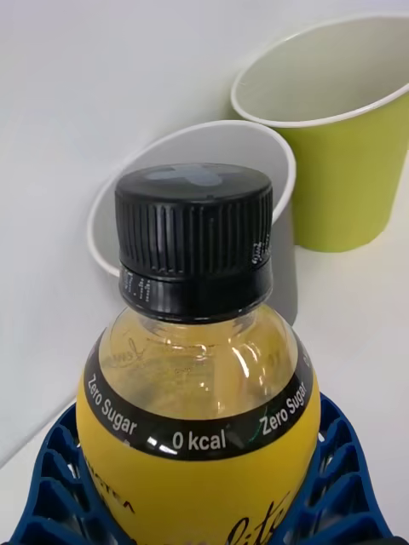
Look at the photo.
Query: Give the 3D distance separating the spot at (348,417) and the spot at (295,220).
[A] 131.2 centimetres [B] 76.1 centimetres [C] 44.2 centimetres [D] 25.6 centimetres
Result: D
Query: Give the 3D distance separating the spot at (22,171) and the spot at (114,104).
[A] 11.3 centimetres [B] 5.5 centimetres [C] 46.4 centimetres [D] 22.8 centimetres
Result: A
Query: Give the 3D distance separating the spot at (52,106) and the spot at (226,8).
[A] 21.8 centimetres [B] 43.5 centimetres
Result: A
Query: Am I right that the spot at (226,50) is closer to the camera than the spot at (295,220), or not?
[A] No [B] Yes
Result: B
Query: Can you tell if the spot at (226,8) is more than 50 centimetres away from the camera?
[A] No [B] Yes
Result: A
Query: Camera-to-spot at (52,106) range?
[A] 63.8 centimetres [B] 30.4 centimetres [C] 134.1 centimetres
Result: B
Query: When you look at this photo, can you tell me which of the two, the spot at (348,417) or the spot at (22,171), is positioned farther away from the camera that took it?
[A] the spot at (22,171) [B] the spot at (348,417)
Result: B
